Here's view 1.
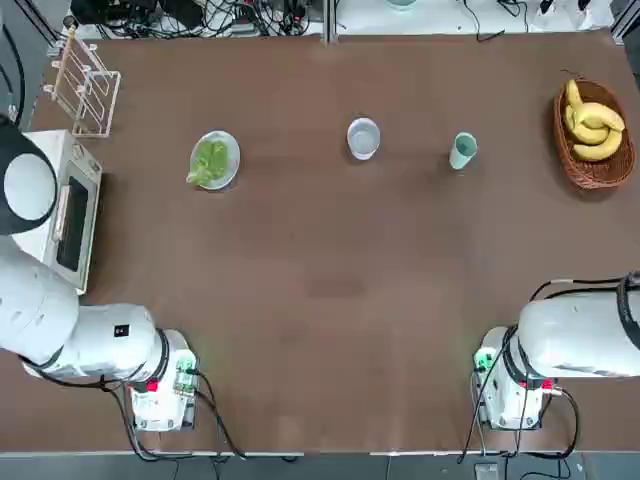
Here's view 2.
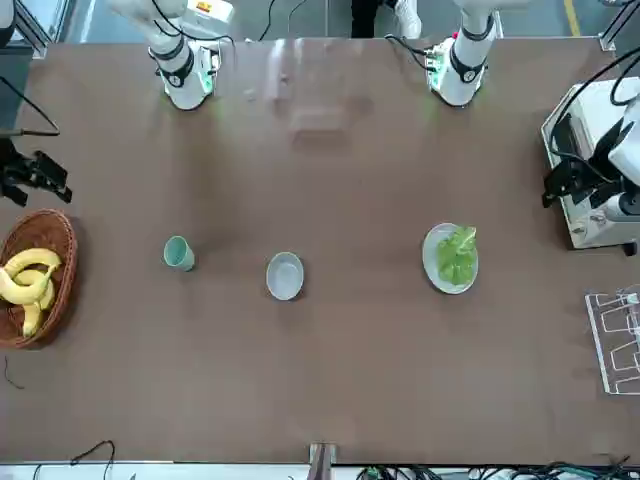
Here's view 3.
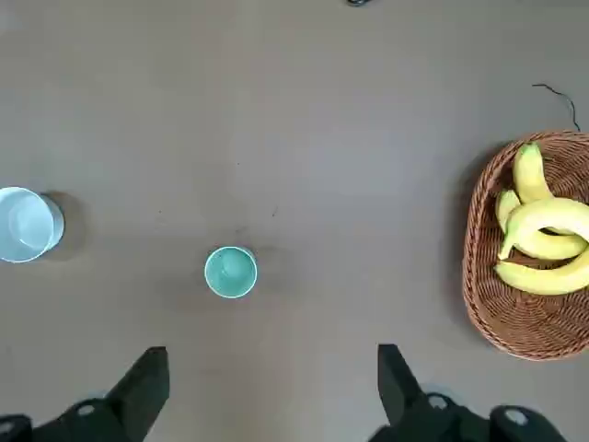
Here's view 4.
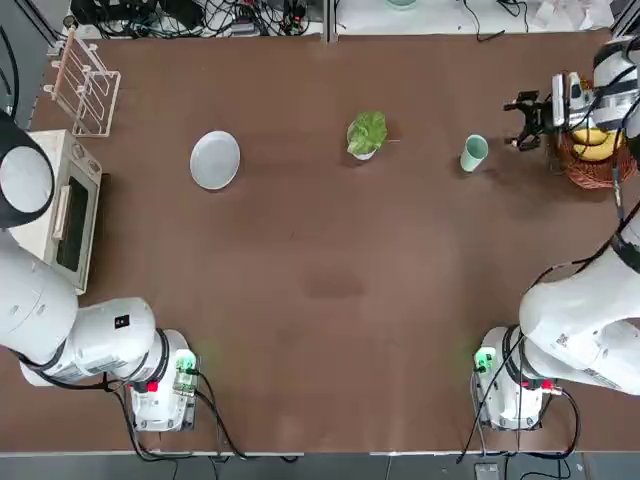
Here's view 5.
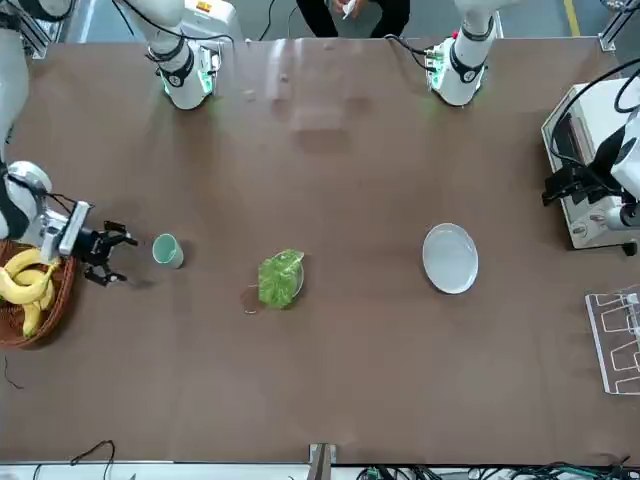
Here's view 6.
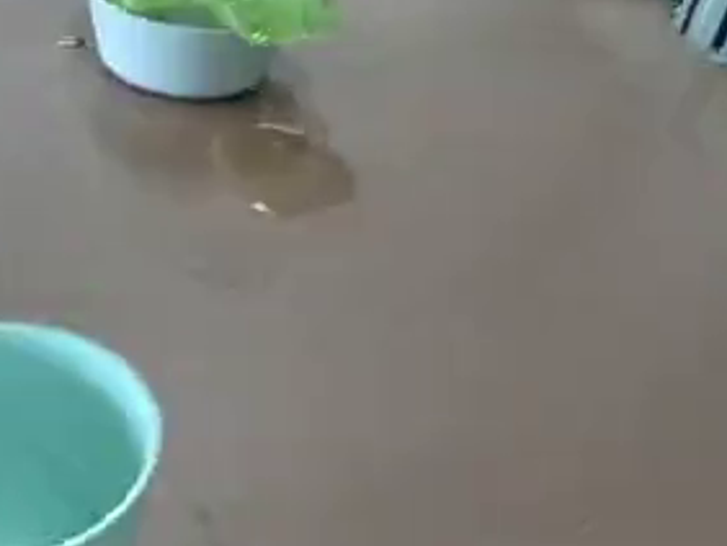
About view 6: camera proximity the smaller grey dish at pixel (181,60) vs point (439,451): point (439,451)
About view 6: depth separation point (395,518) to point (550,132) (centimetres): 27.3
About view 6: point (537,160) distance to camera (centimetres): 57.4
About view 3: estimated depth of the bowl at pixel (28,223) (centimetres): 59.1
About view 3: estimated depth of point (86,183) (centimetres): 59.9
